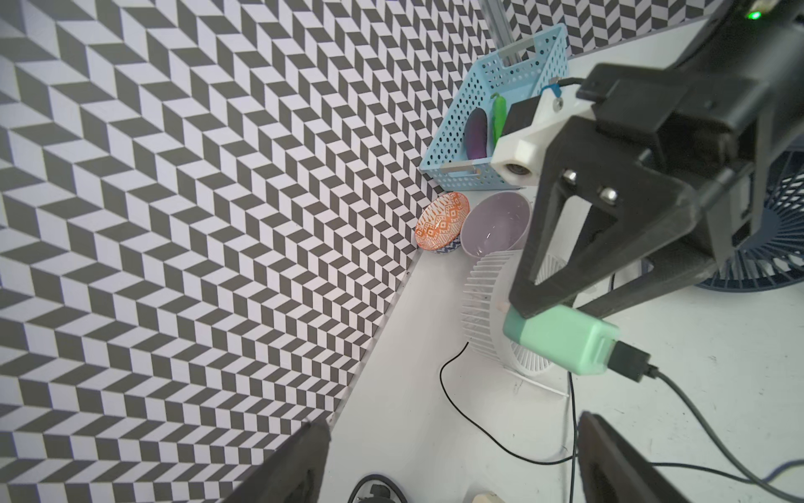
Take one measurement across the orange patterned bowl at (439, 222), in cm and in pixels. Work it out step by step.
True span ~ 11.0 cm
Opposite edges: (430, 250), (452, 192)
Span in the image = sqrt((452 - 430)**2 + (250 - 192)**2) = 62 px
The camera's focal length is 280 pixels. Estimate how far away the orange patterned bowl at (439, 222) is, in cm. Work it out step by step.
Depth = focal length * true span / span in the image = 280 * 11.0 / 62 = 49.7 cm
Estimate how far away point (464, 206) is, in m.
0.511
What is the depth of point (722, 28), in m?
0.110
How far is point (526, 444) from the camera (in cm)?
31.9
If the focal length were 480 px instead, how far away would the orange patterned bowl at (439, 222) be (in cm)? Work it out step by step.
Depth = focal length * true span / span in the image = 480 * 11.0 / 62 = 85.2 cm
